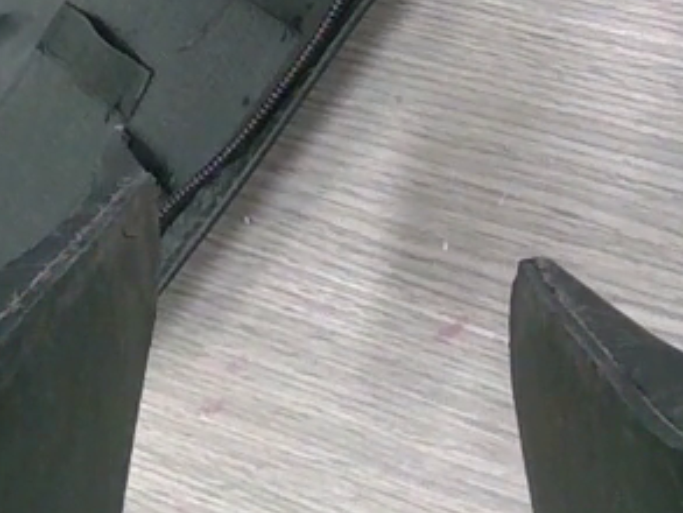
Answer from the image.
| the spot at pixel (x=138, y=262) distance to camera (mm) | 146 |
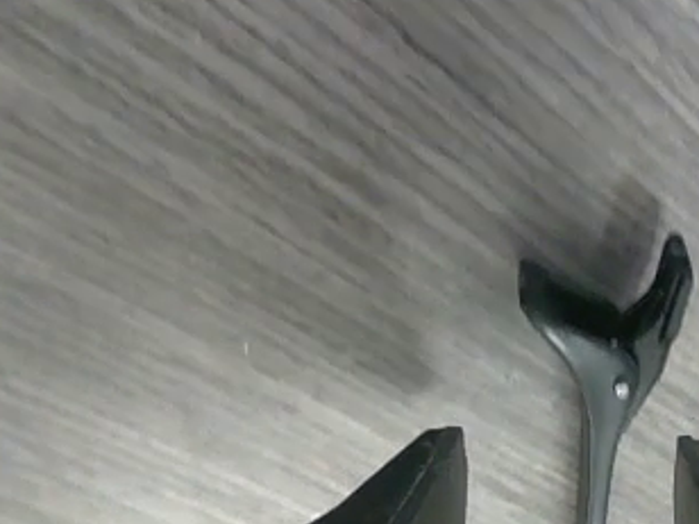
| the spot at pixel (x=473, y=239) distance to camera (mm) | 146 |
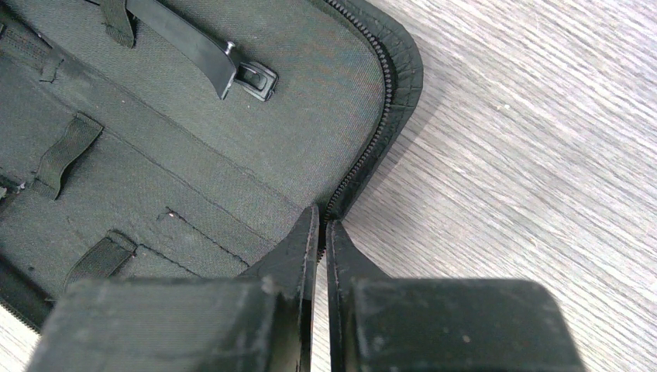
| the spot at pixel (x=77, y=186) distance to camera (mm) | 167 |
